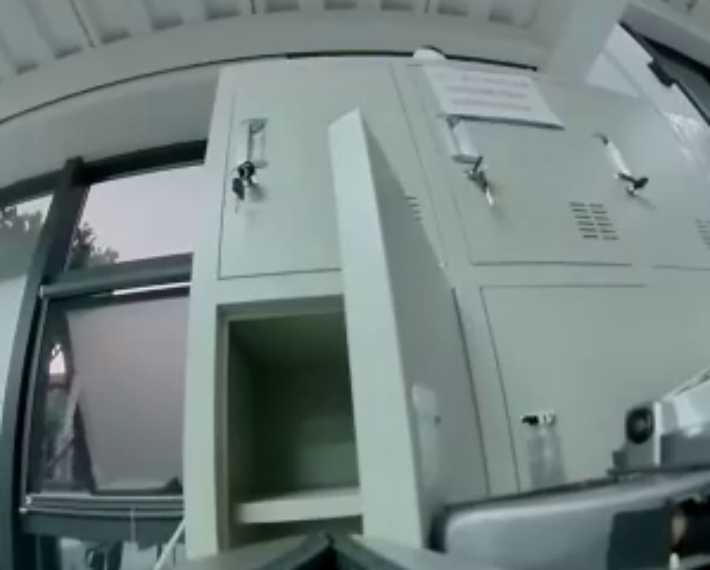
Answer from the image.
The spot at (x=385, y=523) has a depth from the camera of 9.4 cm.
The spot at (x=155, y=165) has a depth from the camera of 153.4 cm.
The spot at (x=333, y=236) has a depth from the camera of 41.7 cm.
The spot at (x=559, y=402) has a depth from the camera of 33.9 cm.
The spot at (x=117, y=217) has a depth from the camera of 140.9 cm.
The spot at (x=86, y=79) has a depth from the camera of 125.8 cm.
